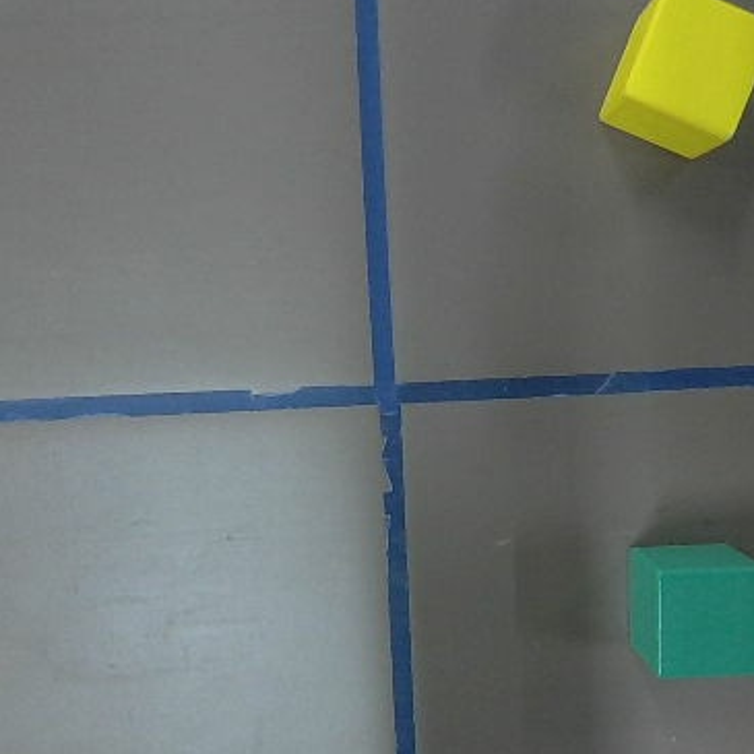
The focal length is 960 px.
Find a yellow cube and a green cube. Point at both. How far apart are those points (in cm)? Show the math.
Yellow cube: at (686, 67), depth: about 38.6 cm
Green cube: at (695, 610), depth: about 41.6 cm
Difference across the image: about 22.4 cm
Depth difference = 41.6 - 38.6 = 3.0 cm
Straight-line distance = sqrt(difference across the image^2 + depth difference^2) = sqrt(22.4^2 + 3.0^2) = 22.6 cm
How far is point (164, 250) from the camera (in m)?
0.429
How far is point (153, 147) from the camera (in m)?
0.423
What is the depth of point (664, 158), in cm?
43.7
